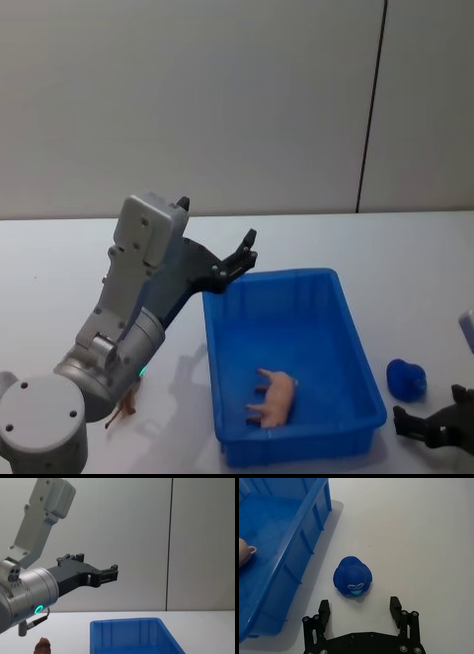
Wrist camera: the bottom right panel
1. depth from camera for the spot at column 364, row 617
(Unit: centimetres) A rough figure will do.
The spot at column 364, row 617 sits about 17 cm away.
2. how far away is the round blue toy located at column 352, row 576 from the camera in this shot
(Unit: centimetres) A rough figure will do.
I'd say 15 cm.
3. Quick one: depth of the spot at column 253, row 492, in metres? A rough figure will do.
0.27 m.
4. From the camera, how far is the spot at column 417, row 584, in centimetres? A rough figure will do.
About 19 cm.
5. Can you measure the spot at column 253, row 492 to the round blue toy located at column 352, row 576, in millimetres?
Somewhere around 265 mm.
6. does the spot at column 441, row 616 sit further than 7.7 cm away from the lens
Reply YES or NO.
YES
